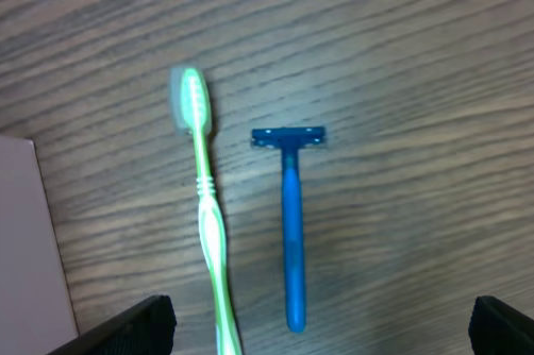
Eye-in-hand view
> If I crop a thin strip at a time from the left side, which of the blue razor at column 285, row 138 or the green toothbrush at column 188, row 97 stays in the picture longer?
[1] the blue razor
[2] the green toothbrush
1
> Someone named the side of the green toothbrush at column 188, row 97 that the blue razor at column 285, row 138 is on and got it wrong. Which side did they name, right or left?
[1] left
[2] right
1
